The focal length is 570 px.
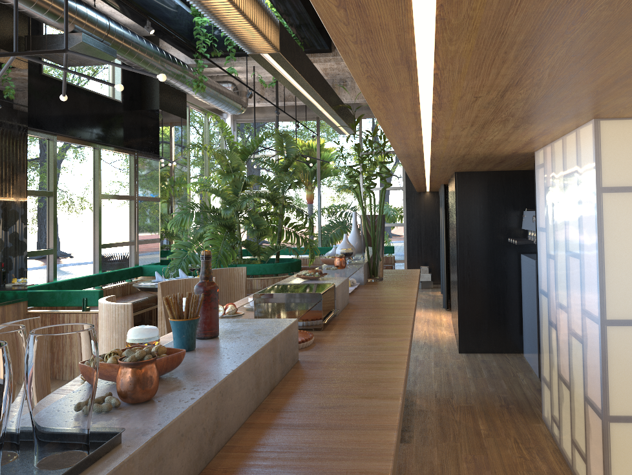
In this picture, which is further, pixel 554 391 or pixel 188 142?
pixel 188 142

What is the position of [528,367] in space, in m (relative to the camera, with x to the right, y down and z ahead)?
(2.14, 1.31, 5.68)

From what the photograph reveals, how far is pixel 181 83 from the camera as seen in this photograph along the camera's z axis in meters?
8.53

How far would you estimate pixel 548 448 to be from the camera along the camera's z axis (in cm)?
379

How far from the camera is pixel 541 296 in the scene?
4.19m

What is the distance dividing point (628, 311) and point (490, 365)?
130 inches

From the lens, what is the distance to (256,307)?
245 centimetres

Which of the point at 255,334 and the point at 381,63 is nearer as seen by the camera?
the point at 381,63

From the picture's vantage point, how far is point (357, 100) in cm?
1198

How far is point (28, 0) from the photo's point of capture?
5.32 m

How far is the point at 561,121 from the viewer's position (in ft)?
9.11

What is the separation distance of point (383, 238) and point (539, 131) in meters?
1.67

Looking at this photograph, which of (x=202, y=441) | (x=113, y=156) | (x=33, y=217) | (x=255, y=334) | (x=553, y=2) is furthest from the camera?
(x=113, y=156)

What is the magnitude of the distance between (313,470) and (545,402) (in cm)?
345

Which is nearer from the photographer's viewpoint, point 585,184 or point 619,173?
point 619,173

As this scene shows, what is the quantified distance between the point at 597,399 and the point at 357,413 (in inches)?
72.8

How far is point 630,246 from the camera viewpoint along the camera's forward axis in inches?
105

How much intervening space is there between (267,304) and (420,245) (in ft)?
33.5

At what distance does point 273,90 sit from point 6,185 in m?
7.10

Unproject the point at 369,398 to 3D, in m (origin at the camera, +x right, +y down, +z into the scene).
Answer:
(0.16, 0.46, 1.69)

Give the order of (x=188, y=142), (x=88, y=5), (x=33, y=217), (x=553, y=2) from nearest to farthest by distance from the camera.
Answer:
(x=553, y=2) → (x=88, y=5) → (x=33, y=217) → (x=188, y=142)

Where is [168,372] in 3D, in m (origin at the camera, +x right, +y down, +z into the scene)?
(-0.35, 0.32, 1.44)

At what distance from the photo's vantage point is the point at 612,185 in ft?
8.79
